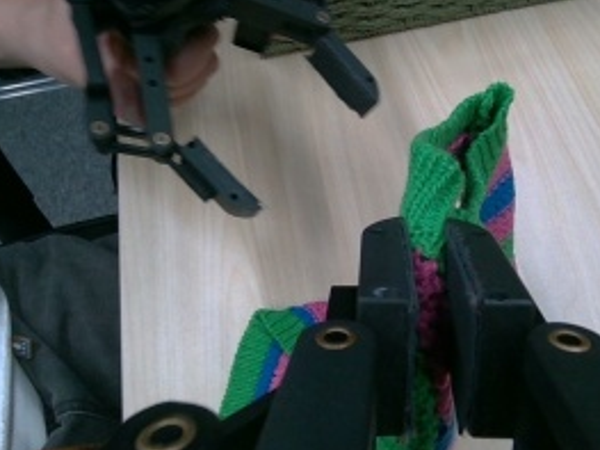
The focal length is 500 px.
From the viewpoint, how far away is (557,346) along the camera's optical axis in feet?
0.20

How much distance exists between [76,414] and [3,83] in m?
1.18

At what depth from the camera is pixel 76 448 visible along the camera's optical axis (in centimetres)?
35.3

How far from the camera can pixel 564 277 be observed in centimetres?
26.2

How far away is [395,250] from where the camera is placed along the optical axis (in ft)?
0.29

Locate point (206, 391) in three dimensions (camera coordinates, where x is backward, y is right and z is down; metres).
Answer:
(-0.272, -0.048, 0.088)

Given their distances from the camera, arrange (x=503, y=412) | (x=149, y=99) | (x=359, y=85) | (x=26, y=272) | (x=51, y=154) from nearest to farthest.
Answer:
(x=503, y=412)
(x=149, y=99)
(x=359, y=85)
(x=26, y=272)
(x=51, y=154)

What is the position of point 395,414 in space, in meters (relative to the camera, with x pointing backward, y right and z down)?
(-0.075, 0.015, 0.029)

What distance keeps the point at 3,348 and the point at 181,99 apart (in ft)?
0.72

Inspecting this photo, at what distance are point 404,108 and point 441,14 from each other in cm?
8.4

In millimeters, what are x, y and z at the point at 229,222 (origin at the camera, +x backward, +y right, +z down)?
(-317, -42, -1)

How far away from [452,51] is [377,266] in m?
0.31

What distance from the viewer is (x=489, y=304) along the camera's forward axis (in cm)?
6.9

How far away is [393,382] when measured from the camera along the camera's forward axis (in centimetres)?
7.4

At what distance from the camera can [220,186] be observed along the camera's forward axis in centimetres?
20.7

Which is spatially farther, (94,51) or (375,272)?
(94,51)

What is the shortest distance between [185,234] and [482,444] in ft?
0.68

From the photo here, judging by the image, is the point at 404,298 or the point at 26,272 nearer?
the point at 404,298

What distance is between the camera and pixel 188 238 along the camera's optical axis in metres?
0.32

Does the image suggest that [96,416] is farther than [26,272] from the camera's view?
No

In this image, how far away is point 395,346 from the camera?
0.07 m

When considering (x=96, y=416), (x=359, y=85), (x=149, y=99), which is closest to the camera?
(x=149, y=99)

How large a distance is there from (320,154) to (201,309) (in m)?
0.12
